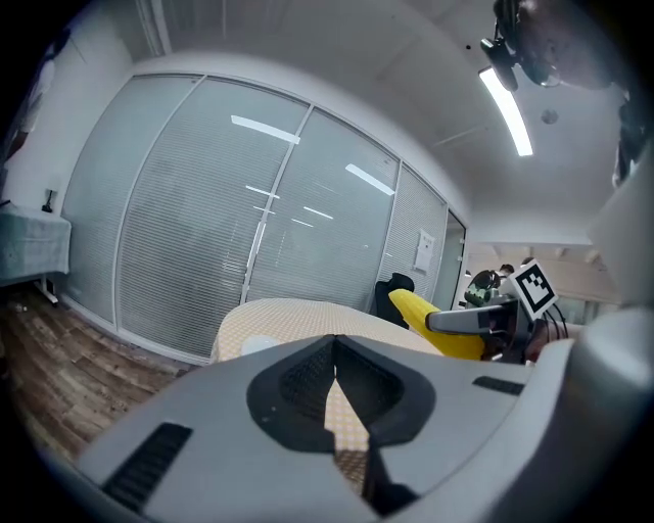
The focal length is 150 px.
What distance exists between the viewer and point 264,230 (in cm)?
102.8

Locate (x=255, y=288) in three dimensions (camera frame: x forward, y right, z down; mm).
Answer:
(1030, -523, 200)

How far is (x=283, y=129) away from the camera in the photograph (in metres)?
0.993

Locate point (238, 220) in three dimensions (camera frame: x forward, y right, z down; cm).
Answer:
(94.9, -62.0, -27.7)

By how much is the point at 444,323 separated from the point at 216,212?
1.224 m

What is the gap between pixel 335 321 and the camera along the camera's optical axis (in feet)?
2.597

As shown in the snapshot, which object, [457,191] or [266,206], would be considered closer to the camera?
[266,206]

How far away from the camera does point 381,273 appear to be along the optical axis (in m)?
1.466

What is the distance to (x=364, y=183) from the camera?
1322 mm

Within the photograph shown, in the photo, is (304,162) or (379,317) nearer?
(304,162)

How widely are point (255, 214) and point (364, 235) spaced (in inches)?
35.69

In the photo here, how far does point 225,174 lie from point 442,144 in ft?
9.241

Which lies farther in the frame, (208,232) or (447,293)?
(447,293)

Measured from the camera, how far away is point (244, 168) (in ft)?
3.030

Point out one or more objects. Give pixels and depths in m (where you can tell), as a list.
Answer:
- plate (258, 344)
- cob (451, 342): 0.143 m

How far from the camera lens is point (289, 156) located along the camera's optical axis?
103.9cm

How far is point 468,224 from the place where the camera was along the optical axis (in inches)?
88.85

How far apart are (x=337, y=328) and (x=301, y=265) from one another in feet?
1.946
